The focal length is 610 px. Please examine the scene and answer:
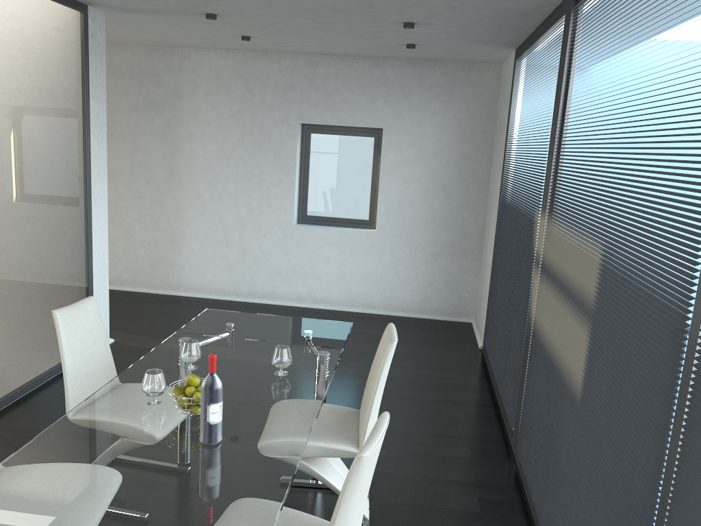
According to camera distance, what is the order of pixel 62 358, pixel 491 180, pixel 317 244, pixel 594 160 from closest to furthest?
1. pixel 594 160
2. pixel 62 358
3. pixel 491 180
4. pixel 317 244

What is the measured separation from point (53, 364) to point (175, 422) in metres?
2.63

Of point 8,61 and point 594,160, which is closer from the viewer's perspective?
point 594,160

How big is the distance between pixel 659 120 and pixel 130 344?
454 centimetres

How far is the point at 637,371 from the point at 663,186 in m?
0.57

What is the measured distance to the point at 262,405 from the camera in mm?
2515

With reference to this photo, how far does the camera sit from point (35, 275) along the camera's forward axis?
4.16m

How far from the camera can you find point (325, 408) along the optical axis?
3.11 m

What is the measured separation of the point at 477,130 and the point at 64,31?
3.86 m

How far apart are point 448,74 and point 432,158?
847 mm

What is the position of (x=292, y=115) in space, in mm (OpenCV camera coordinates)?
(-612, -1560, 6418)

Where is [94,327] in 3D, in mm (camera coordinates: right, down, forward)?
(-1301, 328, 3080)

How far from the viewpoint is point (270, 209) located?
663cm

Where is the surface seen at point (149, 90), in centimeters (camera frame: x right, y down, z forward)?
(-216, -186, 654)

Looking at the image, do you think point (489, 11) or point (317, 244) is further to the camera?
point (317, 244)

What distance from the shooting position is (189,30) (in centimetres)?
532

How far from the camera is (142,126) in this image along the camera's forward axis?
6.63 m

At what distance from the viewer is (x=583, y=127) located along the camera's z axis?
2.89 m

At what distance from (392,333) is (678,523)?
1.51m

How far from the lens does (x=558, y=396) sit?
280 centimetres

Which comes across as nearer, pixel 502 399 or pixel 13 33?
pixel 13 33

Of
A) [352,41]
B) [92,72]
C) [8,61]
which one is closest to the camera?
[8,61]

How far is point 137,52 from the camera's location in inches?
255
